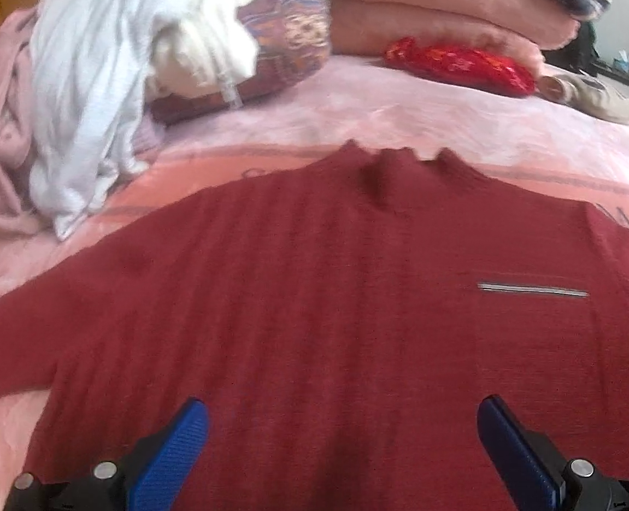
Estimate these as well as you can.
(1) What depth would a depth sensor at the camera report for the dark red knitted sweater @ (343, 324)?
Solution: ~7.6 in
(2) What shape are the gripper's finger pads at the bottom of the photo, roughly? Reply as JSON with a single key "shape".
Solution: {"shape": "rectangular"}
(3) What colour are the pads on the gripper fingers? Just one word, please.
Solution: Blue
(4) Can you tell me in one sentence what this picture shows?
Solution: A robot gripper with two fingers is over a dark red long-sleeved knitted top spread out on a pink bed cover, with heaped clothes, pillows or folded bedding and a shiny red package behind it.
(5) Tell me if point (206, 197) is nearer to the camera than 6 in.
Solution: no
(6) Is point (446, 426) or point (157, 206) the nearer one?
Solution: point (446, 426)
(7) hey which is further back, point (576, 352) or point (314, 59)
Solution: point (314, 59)
